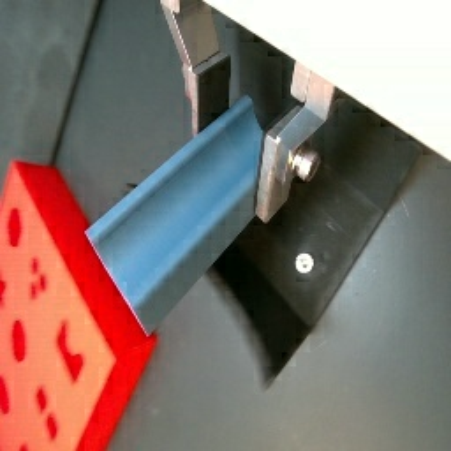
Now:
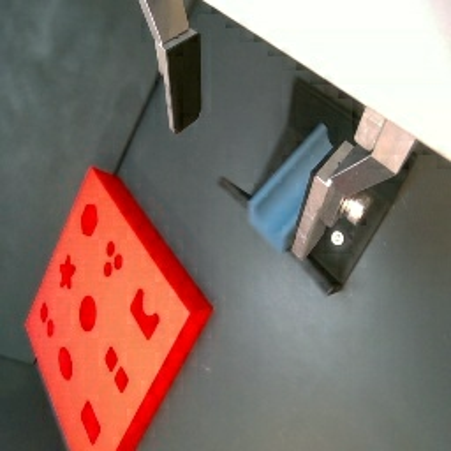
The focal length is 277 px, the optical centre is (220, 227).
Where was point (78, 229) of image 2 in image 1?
[5, 238]
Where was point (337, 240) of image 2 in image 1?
[304, 266]
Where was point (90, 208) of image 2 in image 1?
[15, 213]
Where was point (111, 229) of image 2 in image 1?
[35, 242]
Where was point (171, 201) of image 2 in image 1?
[110, 199]
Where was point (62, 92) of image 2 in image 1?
out of view
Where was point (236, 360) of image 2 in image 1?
[185, 406]
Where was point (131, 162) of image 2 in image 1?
[67, 150]
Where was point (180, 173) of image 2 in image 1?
[118, 163]
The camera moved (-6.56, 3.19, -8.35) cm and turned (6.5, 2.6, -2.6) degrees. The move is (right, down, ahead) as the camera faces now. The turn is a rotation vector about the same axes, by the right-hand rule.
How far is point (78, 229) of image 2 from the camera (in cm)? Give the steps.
Match in image 1: (5, 238)
Lens distortion: small
Corrected for the turn = (5, 238) rotated by (-6.5, -2.6, 2.6) degrees = (-19, 260)
Parallax in x = -19 - 78 = -97 px
Pixels from centre = -19 - 220 = -239 px
Depth = (focal length * move right - pixels from centre * move ahead) / parallax = (277 * (-6.56) - (-239) * (-8.35)) / (-97) = (-1817.12 - 1995.65) / (-97) = -3812.77 / (-97) = 39.3 cm
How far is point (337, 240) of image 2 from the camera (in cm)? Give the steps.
Match in image 1: (304, 266)
Lens distortion: small, but non-square pixels can throw off triangulation
Estimated depth ~ 25.9 cm
